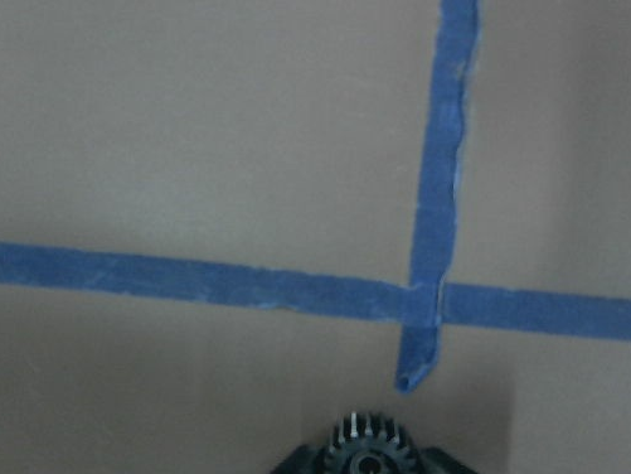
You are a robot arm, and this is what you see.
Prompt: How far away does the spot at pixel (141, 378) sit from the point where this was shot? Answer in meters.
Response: 0.14 meters

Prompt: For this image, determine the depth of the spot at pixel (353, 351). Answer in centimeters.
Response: 14 centimeters

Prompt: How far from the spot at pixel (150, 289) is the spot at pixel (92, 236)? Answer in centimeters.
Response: 2 centimeters

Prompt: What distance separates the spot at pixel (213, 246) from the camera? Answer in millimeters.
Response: 138 millimeters

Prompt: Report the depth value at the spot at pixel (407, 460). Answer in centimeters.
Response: 13 centimeters

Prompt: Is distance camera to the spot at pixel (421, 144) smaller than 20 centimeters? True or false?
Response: true

